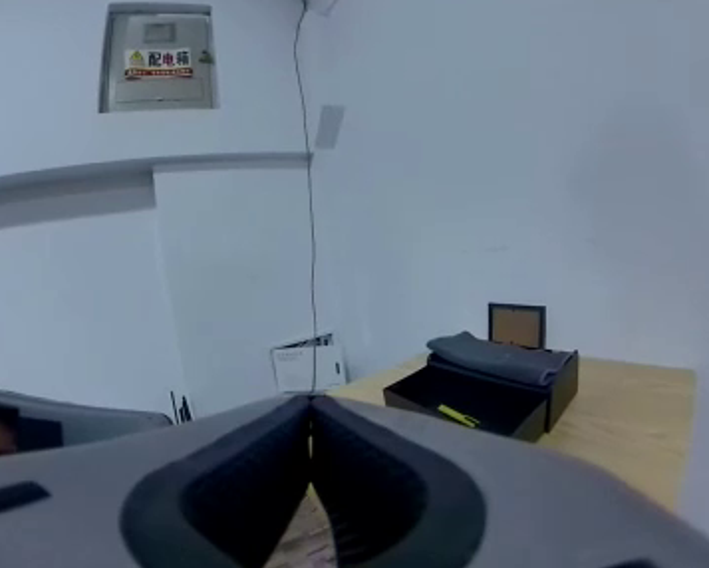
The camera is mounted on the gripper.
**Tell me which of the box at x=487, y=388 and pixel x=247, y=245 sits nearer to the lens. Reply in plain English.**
The box at x=487, y=388 is closer.

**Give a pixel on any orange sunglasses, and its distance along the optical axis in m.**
I don't see the orange sunglasses anywhere in the frame.

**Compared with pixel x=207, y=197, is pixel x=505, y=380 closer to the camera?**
Yes.

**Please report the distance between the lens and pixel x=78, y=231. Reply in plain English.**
Around 0.82 m.

